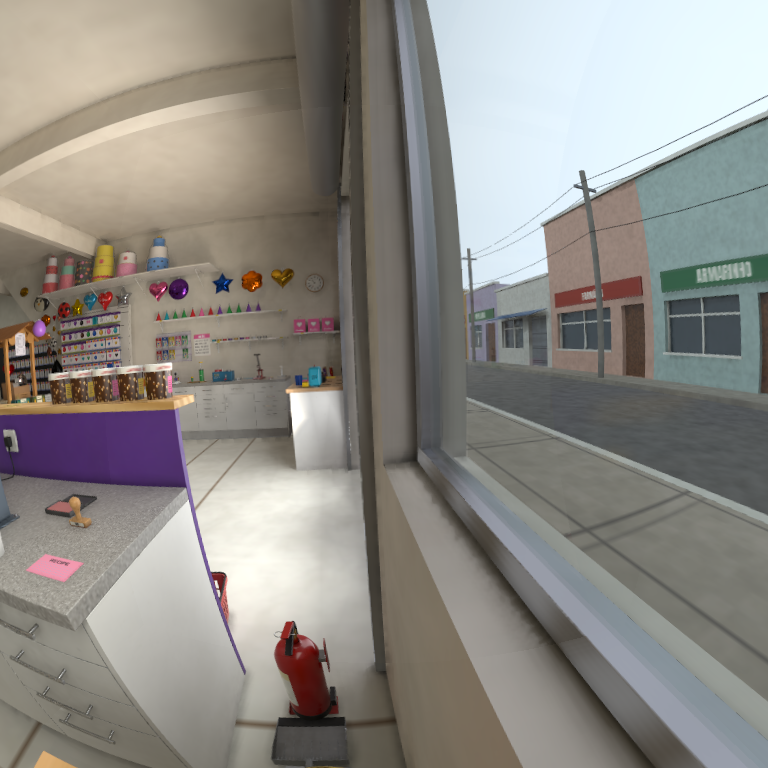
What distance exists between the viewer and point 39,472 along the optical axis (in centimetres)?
84.4

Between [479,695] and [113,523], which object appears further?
[113,523]

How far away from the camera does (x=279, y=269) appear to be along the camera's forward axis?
5404 millimetres

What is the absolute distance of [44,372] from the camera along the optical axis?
5835mm

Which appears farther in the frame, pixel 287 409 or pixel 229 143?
pixel 287 409

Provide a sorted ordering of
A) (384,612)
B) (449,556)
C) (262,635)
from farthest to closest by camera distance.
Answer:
(262,635) → (384,612) → (449,556)

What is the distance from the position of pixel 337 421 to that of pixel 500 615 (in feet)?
11.234

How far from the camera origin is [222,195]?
13.924ft

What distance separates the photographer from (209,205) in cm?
449.2

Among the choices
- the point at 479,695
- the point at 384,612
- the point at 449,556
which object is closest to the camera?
the point at 479,695

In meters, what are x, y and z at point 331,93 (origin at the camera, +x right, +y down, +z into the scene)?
(-0.330, -1.827, 1.698)

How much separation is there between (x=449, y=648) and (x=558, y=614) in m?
0.127

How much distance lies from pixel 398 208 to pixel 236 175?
4218 mm

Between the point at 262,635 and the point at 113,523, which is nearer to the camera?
the point at 113,523

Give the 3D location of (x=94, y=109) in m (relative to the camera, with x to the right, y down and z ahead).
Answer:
(-2.471, -2.343, 1.641)

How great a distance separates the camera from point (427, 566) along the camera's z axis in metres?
0.395

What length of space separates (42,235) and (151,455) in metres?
5.340

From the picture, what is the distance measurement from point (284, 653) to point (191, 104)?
331.7 centimetres

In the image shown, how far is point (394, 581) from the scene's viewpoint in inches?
27.92

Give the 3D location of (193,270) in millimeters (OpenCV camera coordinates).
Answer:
(-3066, -1827, 4962)

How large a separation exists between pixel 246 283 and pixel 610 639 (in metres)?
5.729

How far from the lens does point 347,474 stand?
352.2cm

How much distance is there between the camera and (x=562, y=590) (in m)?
0.263
